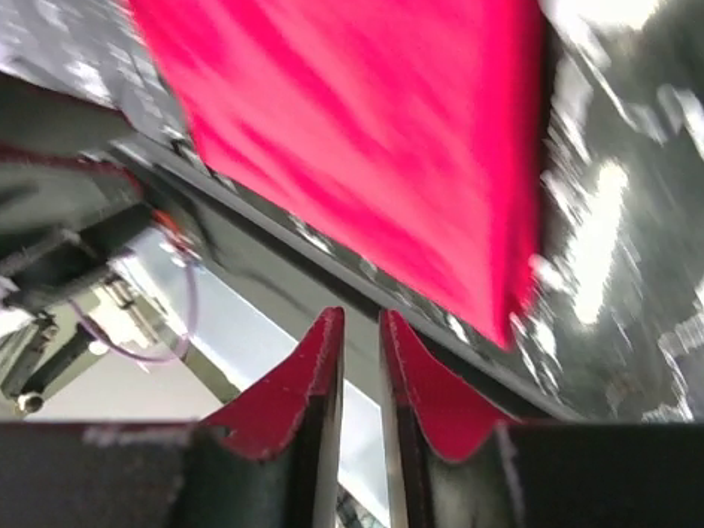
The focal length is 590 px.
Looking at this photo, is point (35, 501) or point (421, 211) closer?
point (35, 501)

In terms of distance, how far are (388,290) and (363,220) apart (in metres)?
0.070

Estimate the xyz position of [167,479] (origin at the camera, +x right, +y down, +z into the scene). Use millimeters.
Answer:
(-13, 15, 41)

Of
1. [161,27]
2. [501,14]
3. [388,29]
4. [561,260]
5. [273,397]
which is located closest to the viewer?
[273,397]

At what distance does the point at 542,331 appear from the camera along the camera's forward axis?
23.6cm

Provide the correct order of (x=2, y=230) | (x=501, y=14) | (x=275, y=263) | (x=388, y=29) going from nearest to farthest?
(x=501, y=14) → (x=388, y=29) → (x=2, y=230) → (x=275, y=263)

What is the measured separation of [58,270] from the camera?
0.482 metres

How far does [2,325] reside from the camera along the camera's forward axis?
1.568 ft

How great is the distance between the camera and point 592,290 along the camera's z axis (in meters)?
0.198

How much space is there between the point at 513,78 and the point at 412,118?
45 mm

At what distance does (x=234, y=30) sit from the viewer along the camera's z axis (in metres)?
0.236

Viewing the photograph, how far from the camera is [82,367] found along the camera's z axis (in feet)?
5.143

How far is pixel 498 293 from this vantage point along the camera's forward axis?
8.30 inches

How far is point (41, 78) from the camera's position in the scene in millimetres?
611

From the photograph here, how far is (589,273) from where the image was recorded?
19.3 cm

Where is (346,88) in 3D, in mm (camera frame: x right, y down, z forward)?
(-2, -62, 206)

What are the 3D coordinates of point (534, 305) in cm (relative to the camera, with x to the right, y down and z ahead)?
(7.2, 1.6, 22.8)

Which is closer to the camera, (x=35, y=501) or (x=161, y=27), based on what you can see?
(x=35, y=501)

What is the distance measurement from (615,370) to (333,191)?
5.41 inches

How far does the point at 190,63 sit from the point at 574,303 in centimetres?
21.1

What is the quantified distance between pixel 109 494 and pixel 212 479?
1.2 centimetres

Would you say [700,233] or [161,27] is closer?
[700,233]

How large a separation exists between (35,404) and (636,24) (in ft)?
5.469
